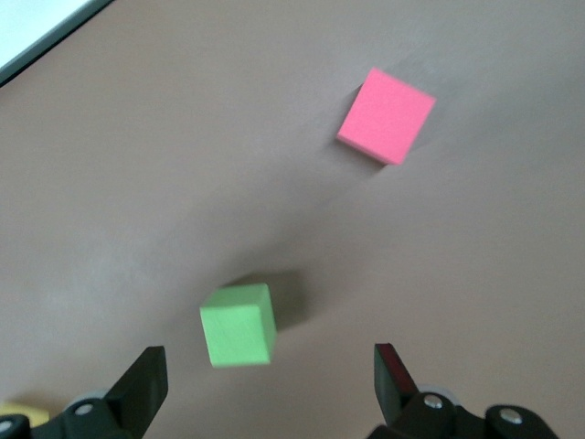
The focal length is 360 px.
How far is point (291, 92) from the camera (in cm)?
35.5
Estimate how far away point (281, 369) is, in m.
0.413
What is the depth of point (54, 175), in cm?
39.6
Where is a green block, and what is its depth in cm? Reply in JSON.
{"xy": [239, 324], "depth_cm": 34.0}
